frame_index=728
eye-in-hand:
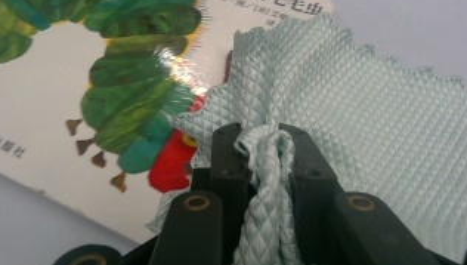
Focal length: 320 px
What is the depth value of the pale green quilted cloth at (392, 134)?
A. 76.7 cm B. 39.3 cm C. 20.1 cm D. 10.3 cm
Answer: D
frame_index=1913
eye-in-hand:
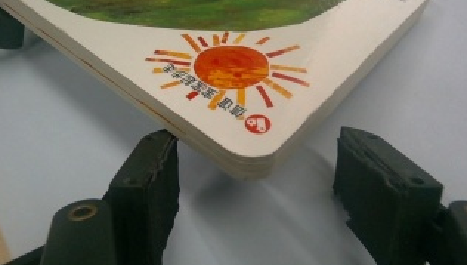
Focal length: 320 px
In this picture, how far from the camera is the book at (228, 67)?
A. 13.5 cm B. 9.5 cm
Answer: B
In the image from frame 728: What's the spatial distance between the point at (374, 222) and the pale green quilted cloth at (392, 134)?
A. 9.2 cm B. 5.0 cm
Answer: B
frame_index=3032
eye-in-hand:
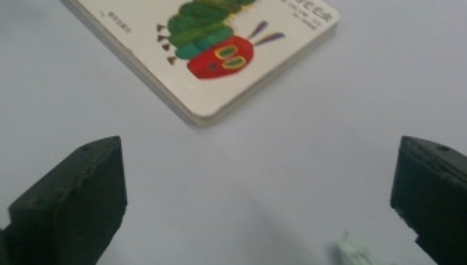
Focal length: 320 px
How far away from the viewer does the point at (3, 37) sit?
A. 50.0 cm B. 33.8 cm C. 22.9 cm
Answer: C
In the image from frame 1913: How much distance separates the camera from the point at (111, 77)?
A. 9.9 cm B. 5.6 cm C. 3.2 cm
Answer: A
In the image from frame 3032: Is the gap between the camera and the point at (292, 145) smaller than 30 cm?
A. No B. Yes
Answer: B
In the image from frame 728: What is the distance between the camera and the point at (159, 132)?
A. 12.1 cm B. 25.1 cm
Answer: A
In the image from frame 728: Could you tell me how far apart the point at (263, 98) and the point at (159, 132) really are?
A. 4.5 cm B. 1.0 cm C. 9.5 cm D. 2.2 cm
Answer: A
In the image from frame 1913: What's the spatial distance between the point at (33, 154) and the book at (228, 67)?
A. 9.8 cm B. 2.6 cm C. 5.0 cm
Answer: A
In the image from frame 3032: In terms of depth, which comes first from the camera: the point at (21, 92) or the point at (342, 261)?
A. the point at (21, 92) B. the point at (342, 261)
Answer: B
